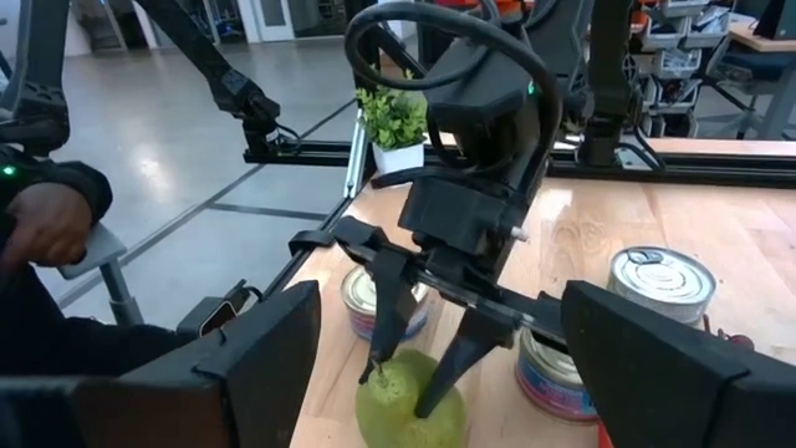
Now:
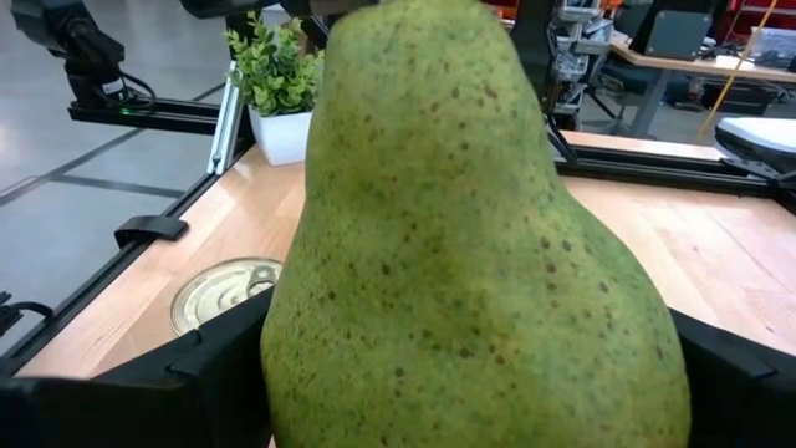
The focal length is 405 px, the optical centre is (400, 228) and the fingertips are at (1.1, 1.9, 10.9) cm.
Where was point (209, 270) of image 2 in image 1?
[357, 267]
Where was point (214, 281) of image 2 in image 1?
[362, 275]
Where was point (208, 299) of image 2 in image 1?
[362, 285]
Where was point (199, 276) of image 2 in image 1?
[355, 270]
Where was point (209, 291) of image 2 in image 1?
[361, 281]
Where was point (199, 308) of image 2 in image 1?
[358, 290]
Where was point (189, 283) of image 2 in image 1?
[350, 274]
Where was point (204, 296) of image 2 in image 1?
[360, 283]
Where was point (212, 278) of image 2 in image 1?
[360, 272]
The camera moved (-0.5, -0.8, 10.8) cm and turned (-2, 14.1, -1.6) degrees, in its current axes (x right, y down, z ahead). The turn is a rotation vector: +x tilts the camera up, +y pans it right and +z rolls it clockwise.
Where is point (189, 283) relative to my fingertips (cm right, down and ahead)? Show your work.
Same point in image 1: (350, 274)
Lens distortion: small
With the camera's turn undone = (350, 274) rotated by (2, -14.1, 1.6) degrees = (243, 259)
Parallax in x = 243 - 189 = 54 px
Pixels from centre = 243 - 400 = -157 px
Depth = (focal length * move right - pixels from centre * move ahead) / parallax = (405 * (-0.5) - (-157) * 10.8) / 54 = (-202.5 - (-1695.6)) / 54 = 1493.1 / 54 = 27.6 cm
Right of the camera = (x - centre x) * depth / focal length = (189 - 400) * 27.6 / 405 = -14.4 cm
Down from the camera = (y - centre y) * depth / focal length = (283 - 228) * 27.6 / 405 = 3.7 cm
Offset = (right, down, depth) - fingertips = (-14.4, 3.7, 27.6) - (1.1, 1.9, 10.9) = (-15.5, 1.8, 16.7) cm
Between the fingers? no
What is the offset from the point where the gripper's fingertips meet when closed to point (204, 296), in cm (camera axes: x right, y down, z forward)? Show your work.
Same point in image 1: (360, 283)
Lens distortion: small
With the camera's turn undone = (360, 283) rotated by (2, -14.1, 1.6) degrees = (254, 269)
Parallax in x = 254 - 204 = 50 px
Pixels from centre = 254 - 400 = -146 px
Depth = (focal length * move right - pixels from centre * move ahead) / parallax = (405 * (-0.5) - (-146) * 10.8) / 50 = (-202.5 - (-1576.8)) / 50 = 1374.3 / 50 = 27.5 cm
Right of the camera: about -13.5 cm
Down from the camera: about 4.7 cm
Offset = (right, down, depth) - fingertips = (-13.5, 4.7, 27.5) - (1.1, 1.9, 10.9) = (-14.6, 2.8, 16.6) cm
Between the fingers? no
